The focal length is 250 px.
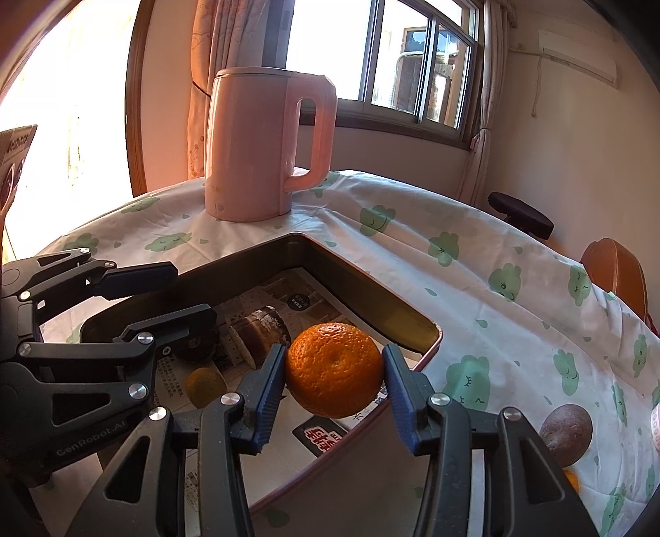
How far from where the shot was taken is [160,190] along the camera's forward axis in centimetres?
34.3

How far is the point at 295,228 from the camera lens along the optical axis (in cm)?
31.7

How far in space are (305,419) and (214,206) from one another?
305 mm

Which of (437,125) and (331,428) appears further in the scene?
(437,125)

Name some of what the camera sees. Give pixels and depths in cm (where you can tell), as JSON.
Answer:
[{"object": "shallow metal tray", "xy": [363, 284], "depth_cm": 18.3}, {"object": "brown fruit", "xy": [564, 427]}, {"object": "round worktop", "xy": [474, 264], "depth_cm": 27.7}, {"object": "pink kettle", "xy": [263, 144], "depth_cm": 27.8}]

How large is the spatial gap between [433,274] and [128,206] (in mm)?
443

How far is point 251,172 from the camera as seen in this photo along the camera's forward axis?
0.963 feet

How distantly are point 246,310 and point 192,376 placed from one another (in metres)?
0.082

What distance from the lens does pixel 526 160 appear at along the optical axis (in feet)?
5.043

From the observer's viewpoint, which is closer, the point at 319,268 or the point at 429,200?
the point at 319,268

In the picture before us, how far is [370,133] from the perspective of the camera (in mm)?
1194

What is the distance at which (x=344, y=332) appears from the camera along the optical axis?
112 mm

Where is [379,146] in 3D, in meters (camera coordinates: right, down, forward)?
(0.267, -0.789, 1.279)

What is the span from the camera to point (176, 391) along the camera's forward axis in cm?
13.2

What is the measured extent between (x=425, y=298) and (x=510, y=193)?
2343mm

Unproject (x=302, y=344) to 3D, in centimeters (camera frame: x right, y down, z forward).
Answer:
(-1.3, 2.6, 10.9)

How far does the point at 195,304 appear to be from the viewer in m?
0.178

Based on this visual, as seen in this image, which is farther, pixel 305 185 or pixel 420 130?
pixel 420 130
